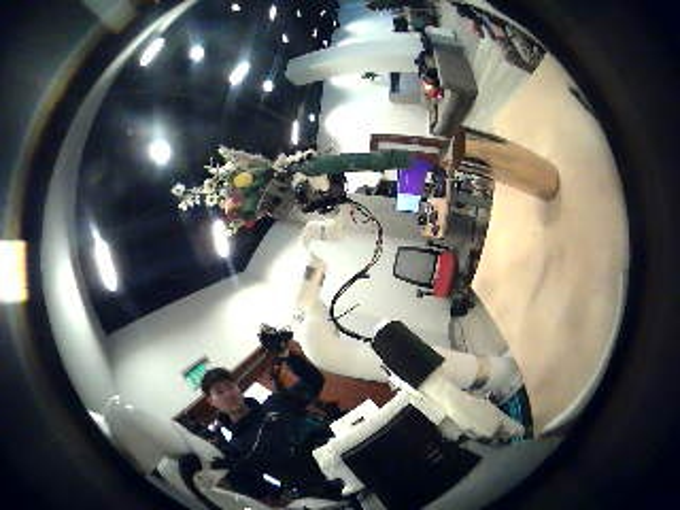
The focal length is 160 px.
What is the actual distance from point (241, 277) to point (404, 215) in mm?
3006

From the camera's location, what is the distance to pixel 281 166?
1.173ft

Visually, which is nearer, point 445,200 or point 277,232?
point 445,200

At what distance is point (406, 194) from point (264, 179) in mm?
1918

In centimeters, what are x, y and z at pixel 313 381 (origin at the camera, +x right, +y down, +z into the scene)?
(-11.3, 66.4, 67.5)

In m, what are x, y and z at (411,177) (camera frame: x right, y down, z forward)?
(0.889, -0.868, 1.687)

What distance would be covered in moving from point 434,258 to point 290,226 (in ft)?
8.780

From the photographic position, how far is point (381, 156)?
251mm

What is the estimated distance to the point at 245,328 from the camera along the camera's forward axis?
5.559 ft

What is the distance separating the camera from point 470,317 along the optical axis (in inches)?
54.25

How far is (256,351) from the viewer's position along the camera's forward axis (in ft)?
4.617

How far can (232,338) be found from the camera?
1.505 meters

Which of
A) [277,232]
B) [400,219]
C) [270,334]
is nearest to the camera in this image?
[270,334]

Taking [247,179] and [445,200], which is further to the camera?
[445,200]

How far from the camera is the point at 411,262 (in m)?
1.875

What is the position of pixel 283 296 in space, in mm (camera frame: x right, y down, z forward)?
(-771, 674, 2287)

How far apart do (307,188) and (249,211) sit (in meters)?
0.184

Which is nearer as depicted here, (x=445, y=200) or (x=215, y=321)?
(x=445, y=200)

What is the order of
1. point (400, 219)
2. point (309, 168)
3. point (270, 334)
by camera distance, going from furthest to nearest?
point (400, 219)
point (270, 334)
point (309, 168)

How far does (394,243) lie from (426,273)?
34.95 inches

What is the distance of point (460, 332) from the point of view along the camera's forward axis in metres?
1.505

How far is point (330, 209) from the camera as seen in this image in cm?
50.2

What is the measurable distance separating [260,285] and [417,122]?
4.848m
